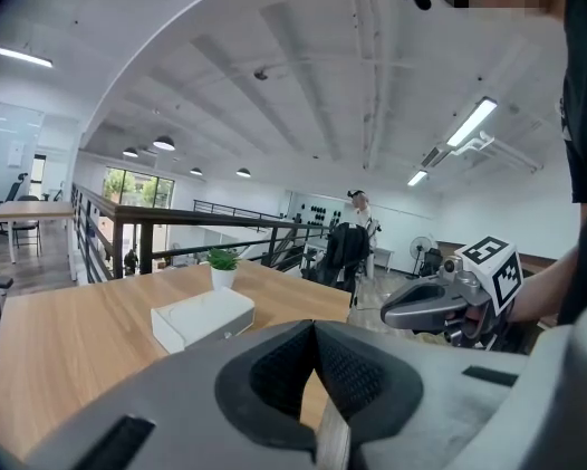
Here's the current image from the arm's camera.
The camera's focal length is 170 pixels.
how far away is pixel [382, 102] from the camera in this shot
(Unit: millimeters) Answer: Looks like 2207 mm.
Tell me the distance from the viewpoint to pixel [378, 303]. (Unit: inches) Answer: That's 101.1 in.
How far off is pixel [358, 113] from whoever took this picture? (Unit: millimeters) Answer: The depth is 2914 mm.
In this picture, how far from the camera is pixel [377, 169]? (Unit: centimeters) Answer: I'd say 506.6 cm.
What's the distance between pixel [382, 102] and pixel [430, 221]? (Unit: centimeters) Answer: Just about 428.4 cm.
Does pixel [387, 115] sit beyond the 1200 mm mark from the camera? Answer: Yes.
